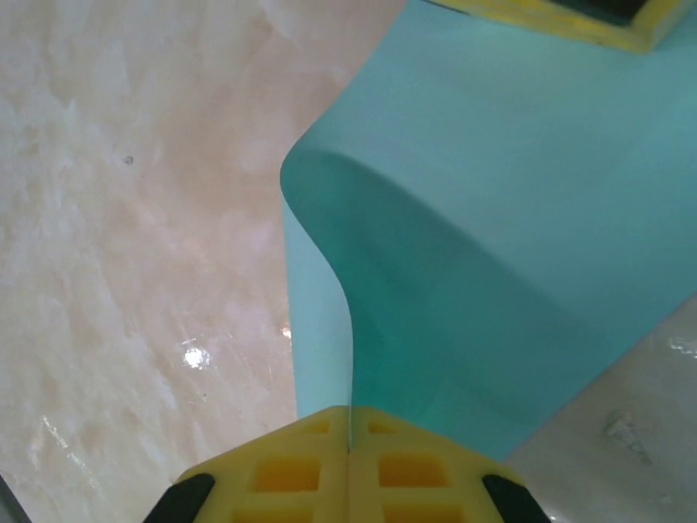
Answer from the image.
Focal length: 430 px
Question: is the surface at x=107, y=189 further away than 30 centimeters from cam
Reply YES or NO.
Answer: NO

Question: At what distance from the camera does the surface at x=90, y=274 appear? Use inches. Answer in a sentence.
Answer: The depth of the surface at x=90, y=274 is 6.9 inches.

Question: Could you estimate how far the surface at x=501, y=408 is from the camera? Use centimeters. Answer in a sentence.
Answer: From where the picture was taken, the surface at x=501, y=408 is about 10.5 centimeters away.

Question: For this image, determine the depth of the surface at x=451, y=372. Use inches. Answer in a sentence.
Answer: The camera is separated from the surface at x=451, y=372 by 4.3 inches.

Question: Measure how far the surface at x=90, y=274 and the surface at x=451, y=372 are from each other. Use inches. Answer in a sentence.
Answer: A string stretched from the surface at x=90, y=274 to the surface at x=451, y=372 would measure 5.9 inches.

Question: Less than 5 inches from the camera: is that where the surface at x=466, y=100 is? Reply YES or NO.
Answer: YES

